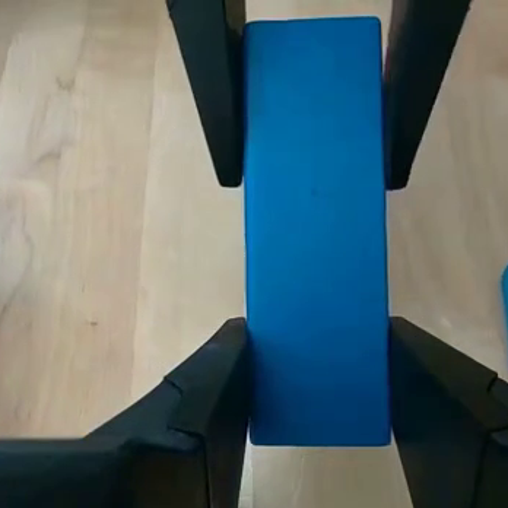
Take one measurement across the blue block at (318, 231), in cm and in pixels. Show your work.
Actual span: about 2.8 cm
Edges: (245, 233), (384, 231)
Span in the image = sqrt((384 - 245)^2 + (233 - 231)^2) = 139 px
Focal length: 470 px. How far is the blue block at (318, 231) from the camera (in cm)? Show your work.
Distance = focal length * actual span / span in the image = 470 * 2.8 / 139 = 9.5 cm
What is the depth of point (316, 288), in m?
0.095
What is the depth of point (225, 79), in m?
0.093
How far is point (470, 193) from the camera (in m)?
0.198
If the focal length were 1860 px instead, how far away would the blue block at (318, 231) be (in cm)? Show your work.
Distance = focal length * actual span / span in the image = 1860 * 2.8 / 139 = 37.5 cm
